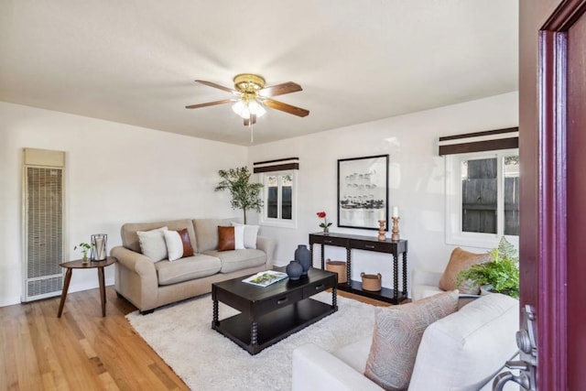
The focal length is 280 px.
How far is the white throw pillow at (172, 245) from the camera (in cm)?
359.2
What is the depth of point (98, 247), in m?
3.236
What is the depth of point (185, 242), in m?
3.801
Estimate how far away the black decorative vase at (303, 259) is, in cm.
302.9
